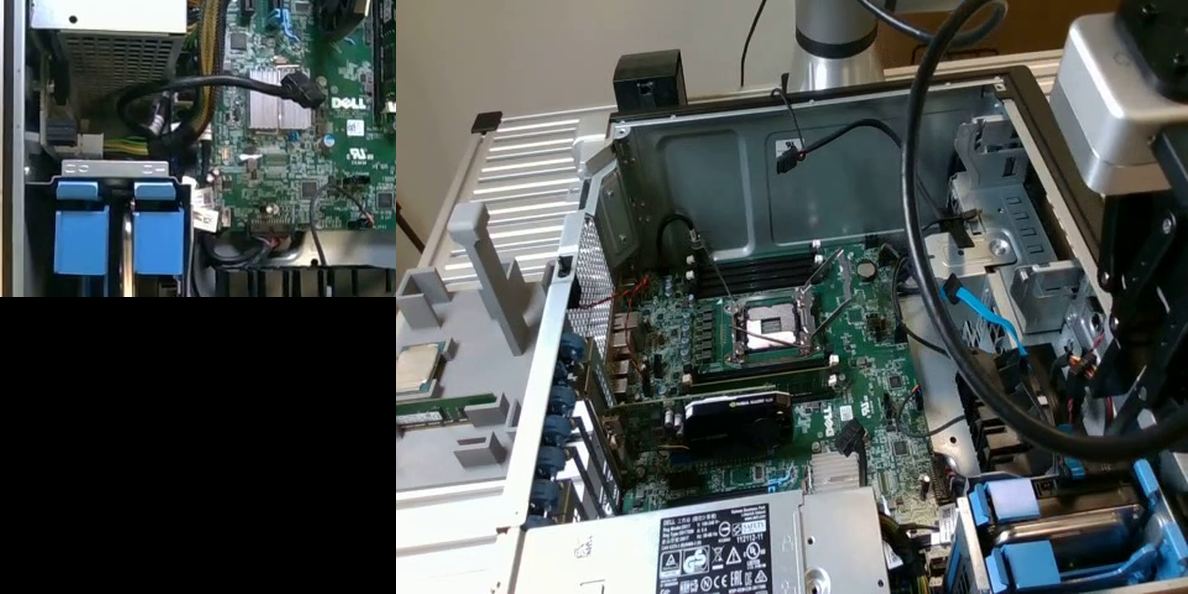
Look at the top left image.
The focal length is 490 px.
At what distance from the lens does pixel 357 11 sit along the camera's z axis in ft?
1.008

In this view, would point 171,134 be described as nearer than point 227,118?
Yes

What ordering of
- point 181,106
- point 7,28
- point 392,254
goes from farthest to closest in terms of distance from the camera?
1. point 392,254
2. point 181,106
3. point 7,28

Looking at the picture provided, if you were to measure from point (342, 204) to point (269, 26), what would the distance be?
0.456ft

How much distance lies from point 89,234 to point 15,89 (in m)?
0.064

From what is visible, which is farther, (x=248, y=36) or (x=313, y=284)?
(x=248, y=36)

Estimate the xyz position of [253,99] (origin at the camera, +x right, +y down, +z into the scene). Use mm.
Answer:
(38, -33, 347)

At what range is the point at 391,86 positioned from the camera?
14.06 inches

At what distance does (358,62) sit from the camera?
0.377m

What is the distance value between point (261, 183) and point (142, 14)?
0.597 feet

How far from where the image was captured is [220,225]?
0.340 m

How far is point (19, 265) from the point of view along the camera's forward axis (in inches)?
6.88

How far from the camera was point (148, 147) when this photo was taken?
0.274 metres

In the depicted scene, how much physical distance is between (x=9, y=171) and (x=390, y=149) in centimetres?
28.7

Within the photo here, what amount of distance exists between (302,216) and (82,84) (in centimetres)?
18.3

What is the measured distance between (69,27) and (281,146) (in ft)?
0.661

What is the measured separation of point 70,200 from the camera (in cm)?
19.5

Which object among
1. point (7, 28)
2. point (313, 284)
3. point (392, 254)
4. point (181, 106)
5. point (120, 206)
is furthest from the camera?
point (392, 254)

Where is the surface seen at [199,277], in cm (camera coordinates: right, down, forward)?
(0.1, 9.2, 33.7)

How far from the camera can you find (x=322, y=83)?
368 mm

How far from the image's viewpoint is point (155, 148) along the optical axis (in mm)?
274

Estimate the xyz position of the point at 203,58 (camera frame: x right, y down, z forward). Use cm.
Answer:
(0.2, -4.8, 27.4)

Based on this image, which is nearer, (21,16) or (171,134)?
(21,16)
